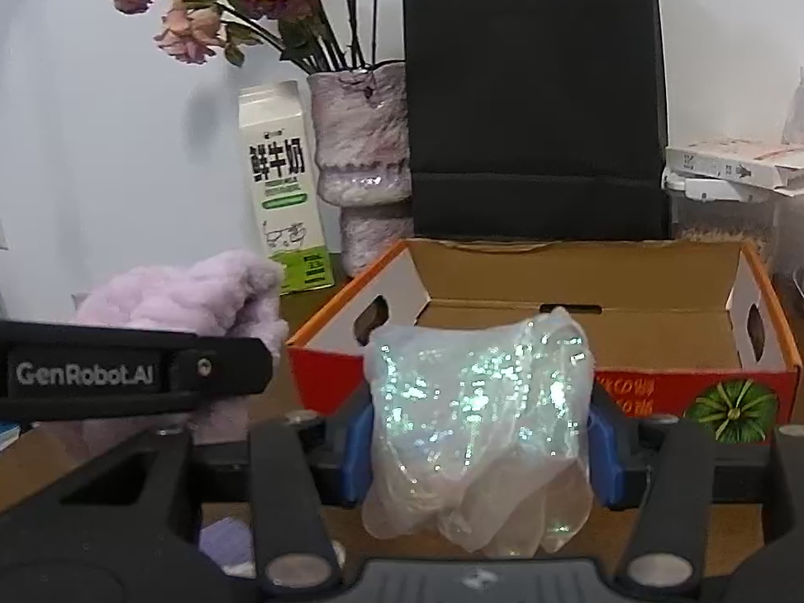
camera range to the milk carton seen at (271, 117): 619 mm
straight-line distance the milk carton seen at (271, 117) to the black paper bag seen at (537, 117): 283 mm
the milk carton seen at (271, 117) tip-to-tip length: 231 mm
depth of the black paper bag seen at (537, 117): 557 mm
